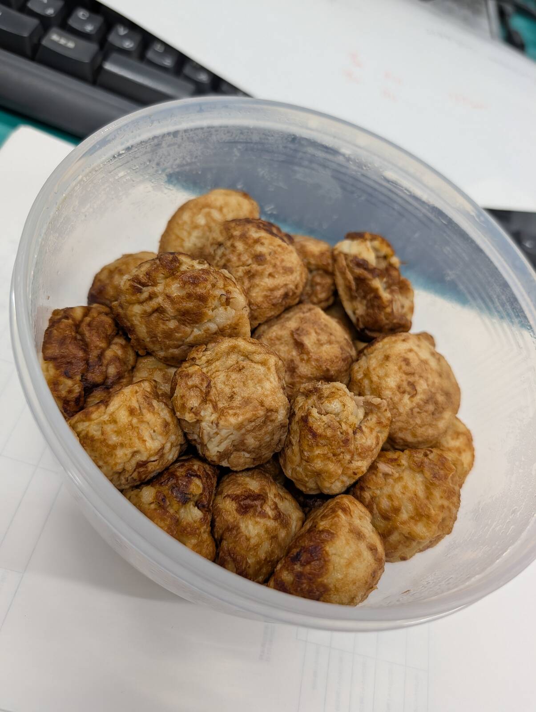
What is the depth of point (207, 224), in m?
0.154
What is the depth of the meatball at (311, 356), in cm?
16.7
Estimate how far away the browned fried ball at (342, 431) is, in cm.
15.7
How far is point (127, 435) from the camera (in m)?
0.119
